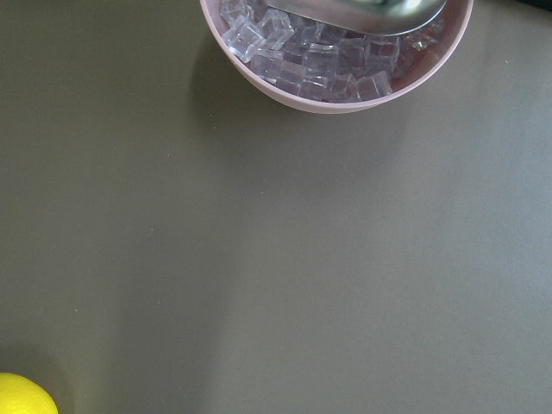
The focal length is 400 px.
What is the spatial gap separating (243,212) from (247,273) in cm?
5.5

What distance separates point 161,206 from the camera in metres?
0.359

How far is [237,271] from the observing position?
1.171 feet

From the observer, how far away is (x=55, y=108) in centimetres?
36.2

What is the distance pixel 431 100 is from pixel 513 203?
122 mm

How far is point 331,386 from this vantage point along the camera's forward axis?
1.154 feet

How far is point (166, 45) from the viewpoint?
0.371 metres

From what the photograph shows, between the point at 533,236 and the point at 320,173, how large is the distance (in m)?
0.206

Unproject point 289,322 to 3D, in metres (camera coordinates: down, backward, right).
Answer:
(0.104, -0.355, 0.011)

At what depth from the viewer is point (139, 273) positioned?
1.160ft

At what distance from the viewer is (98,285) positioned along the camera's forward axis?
35.2cm

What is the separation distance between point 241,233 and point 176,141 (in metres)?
0.103

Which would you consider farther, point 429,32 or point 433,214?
point 433,214

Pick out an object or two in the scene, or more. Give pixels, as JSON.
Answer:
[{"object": "ice bowl", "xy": [328, 102]}]

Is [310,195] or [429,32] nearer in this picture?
[429,32]

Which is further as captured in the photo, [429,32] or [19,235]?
[19,235]

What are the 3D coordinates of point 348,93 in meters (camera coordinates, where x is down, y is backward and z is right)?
(-0.089, -0.315, 0.057)

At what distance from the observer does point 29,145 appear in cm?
35.9
